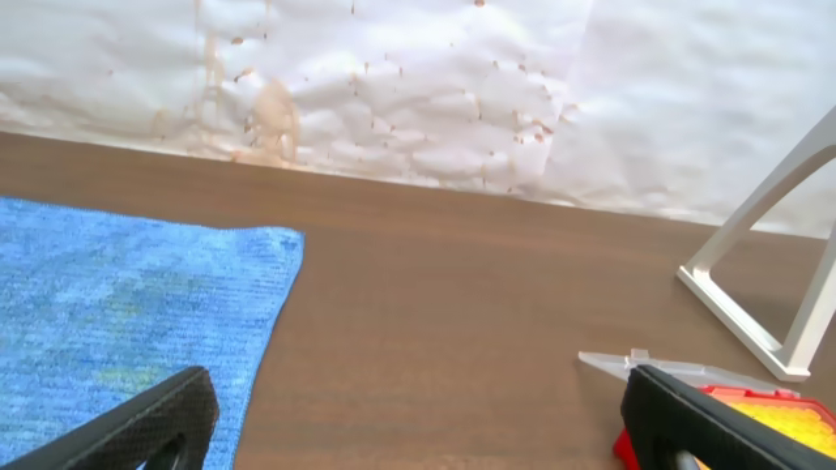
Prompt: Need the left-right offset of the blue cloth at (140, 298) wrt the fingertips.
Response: left: 22.9 centimeters

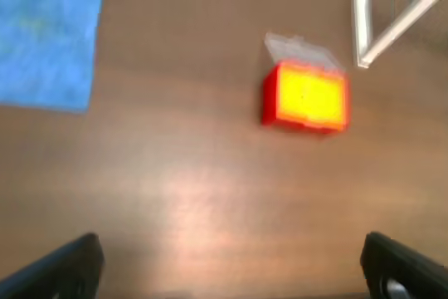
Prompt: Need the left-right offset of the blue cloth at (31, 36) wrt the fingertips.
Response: left: 27.1 centimeters

